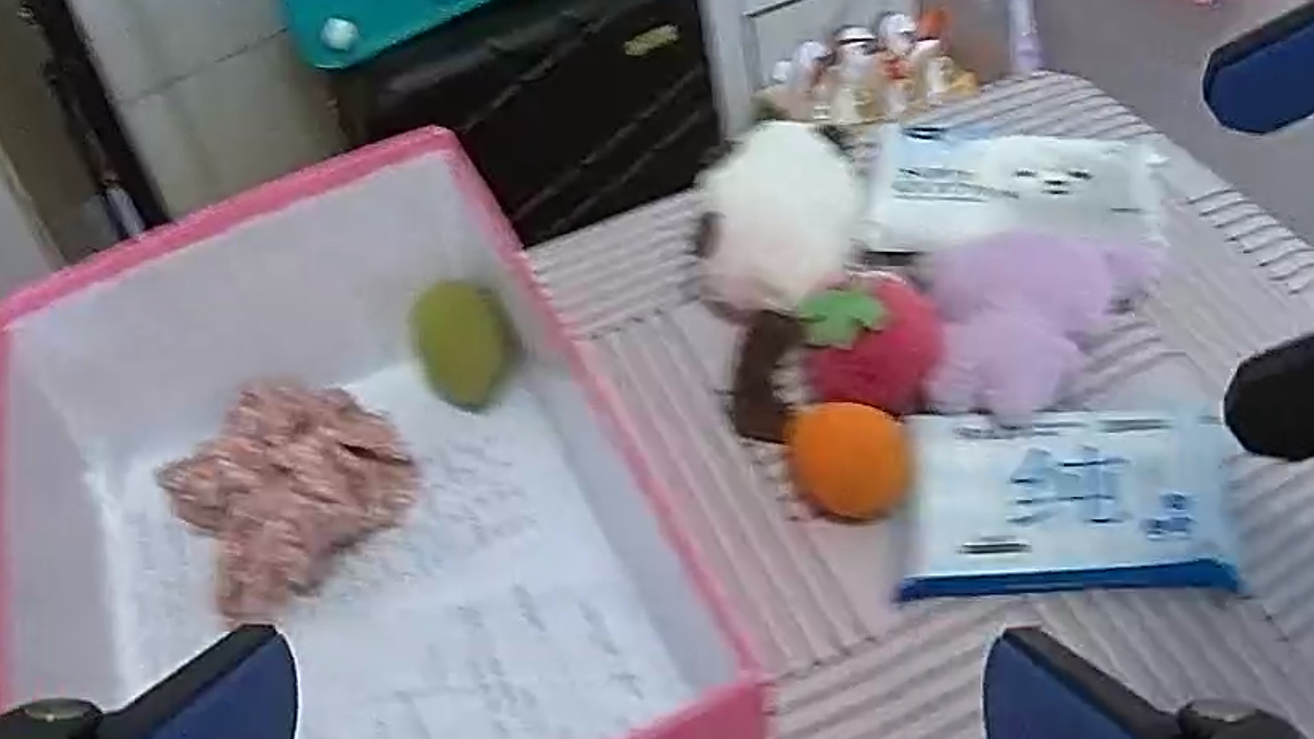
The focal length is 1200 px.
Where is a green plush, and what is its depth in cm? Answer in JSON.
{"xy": [463, 342], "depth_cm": 49.3}
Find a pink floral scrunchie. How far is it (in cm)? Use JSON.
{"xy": [287, 483], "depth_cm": 43.4}
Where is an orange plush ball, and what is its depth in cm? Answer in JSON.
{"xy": [848, 459], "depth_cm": 41.7}
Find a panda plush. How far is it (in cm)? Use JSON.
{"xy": [776, 210], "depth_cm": 48.0}
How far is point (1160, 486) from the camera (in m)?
0.401
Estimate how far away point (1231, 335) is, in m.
0.465
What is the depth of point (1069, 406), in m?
0.454
